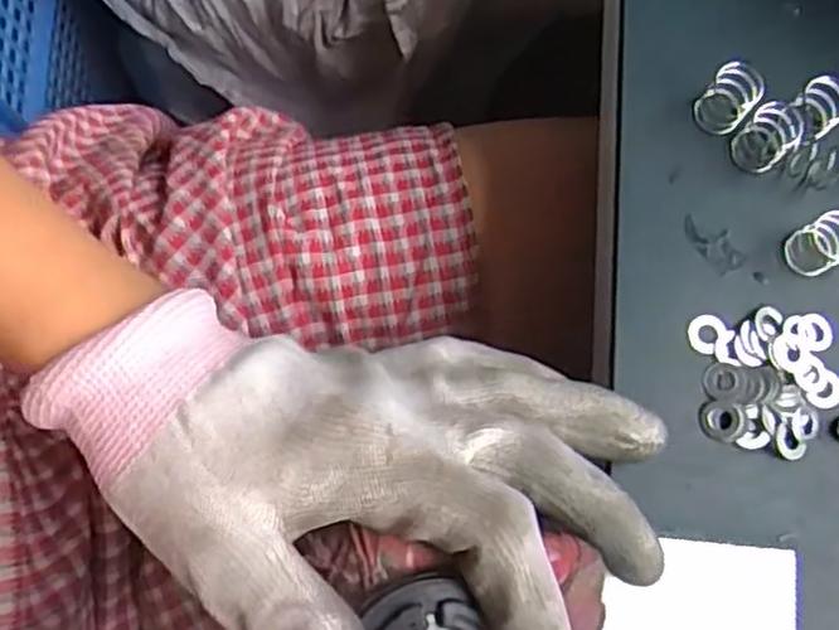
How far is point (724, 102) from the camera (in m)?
0.258
